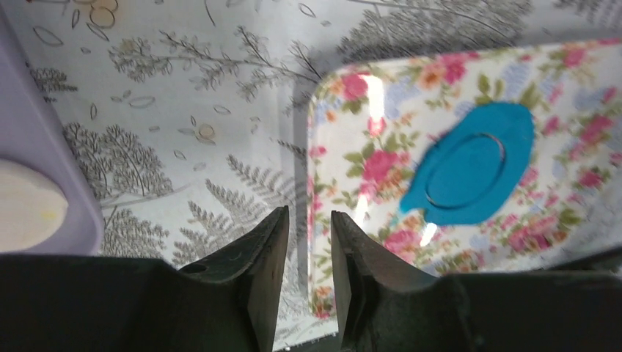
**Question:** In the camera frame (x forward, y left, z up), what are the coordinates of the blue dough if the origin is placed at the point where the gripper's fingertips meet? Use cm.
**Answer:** (8.5, -12.3, 2.9)

